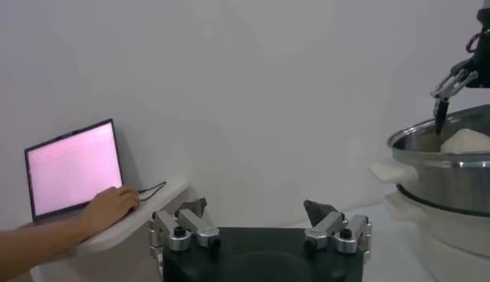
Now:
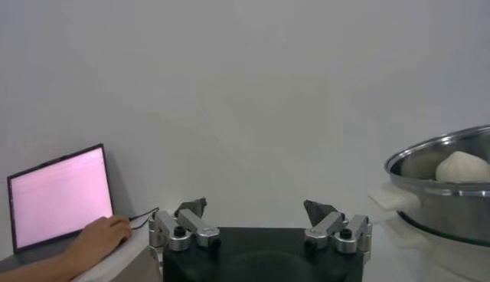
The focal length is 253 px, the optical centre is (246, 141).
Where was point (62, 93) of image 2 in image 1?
[72, 68]
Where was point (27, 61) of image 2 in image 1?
[38, 36]
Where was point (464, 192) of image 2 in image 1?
[464, 164]
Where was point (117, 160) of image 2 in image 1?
[126, 135]
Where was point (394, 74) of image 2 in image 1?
[406, 51]
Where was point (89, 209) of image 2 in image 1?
[100, 180]
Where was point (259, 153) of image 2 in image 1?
[264, 130]
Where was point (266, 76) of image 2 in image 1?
[274, 52]
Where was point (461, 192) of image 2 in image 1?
[461, 164]
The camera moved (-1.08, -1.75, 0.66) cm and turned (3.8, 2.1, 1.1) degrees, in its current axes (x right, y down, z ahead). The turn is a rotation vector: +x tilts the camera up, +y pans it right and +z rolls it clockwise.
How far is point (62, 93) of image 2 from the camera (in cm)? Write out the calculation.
Match in image 1: (72, 68)
Lens distortion: small
With the camera's turn undone = (72, 68) rotated by (-3.8, -2.1, -1.1) degrees = (60, 88)
Disparity in y = 88 - 93 = -5 px, too small to triangulate
Depth by eye ≈ 77.3 cm
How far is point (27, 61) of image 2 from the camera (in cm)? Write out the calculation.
Match in image 1: (38, 36)
Lens distortion: small
With the camera's turn undone = (38, 36) rotated by (-3.8, -2.1, -1.1) degrees = (26, 56)
Disparity in y = 56 - 61 = -5 px, too small to triangulate
Depth by eye ≈ 77.5 cm
